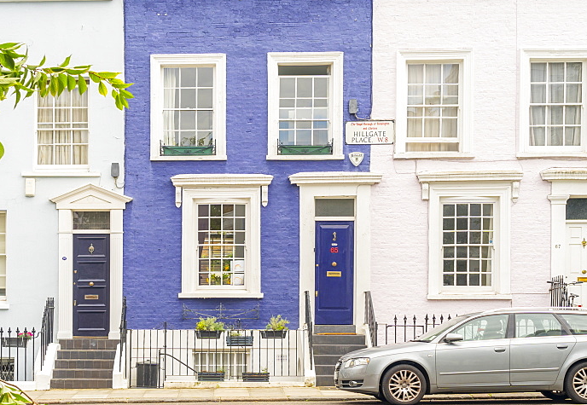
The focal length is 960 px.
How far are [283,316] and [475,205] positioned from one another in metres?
4.78

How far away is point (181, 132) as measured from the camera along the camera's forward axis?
20.8 meters

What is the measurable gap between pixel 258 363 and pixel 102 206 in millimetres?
4722

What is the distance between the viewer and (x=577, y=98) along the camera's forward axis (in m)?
20.6

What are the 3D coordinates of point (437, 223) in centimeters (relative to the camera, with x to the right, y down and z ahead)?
(308, 46, 2048)

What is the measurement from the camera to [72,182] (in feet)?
67.6

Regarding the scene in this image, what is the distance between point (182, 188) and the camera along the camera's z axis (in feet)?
67.2

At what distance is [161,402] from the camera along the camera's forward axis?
16706 millimetres

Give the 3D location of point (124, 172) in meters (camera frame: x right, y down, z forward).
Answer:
(-3.63, -0.64, 20.56)

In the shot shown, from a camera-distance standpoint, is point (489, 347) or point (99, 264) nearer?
point (489, 347)

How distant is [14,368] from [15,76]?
57.8ft

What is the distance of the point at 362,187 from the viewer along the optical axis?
66.9 feet

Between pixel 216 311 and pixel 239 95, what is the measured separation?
15.4ft

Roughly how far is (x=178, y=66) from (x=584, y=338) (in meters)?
10.4

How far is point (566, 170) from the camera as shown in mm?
19984

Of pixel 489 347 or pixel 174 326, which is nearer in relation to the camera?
pixel 489 347

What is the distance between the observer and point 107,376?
63.4 ft

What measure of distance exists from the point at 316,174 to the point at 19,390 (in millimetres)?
16581

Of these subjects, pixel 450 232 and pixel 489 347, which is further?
pixel 450 232

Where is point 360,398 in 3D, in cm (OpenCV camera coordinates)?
(116, 340, 1651)

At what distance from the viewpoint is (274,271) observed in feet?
67.3
